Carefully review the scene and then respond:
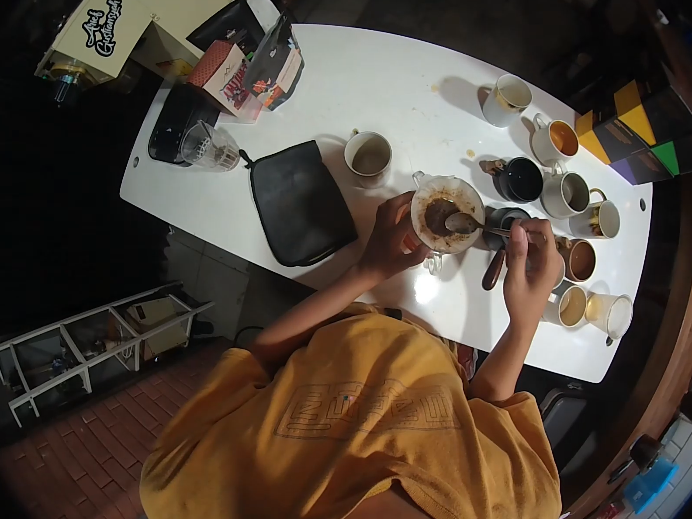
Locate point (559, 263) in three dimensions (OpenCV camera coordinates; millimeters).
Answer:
(220, 5, 213)

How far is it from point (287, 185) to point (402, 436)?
459 mm

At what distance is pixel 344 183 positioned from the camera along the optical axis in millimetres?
488

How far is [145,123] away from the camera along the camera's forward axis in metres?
0.573

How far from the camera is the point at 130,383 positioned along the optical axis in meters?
0.870

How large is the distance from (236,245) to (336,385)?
0.377 m

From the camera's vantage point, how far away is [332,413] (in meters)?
0.221

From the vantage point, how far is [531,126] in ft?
1.358

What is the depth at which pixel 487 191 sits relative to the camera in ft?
1.465

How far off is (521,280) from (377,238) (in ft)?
0.765

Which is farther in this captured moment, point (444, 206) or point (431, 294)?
point (431, 294)

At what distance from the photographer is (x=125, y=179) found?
607 mm

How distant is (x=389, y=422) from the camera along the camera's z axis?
214 mm

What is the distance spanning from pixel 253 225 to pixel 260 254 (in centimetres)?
6.1

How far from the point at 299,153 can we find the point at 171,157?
1.092 ft

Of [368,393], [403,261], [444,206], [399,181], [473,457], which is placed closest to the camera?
[473,457]

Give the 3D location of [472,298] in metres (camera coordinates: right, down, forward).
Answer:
(0.235, 0.072, 0.459)

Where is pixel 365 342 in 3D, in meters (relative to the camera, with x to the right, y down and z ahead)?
(0.025, 0.110, 0.341)

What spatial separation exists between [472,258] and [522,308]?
223 millimetres

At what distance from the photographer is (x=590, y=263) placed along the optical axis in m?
0.372

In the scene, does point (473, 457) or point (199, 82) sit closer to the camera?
point (473, 457)

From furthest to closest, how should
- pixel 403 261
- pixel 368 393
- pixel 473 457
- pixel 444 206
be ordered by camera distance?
1. pixel 403 261
2. pixel 444 206
3. pixel 368 393
4. pixel 473 457

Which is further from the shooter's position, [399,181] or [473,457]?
[399,181]
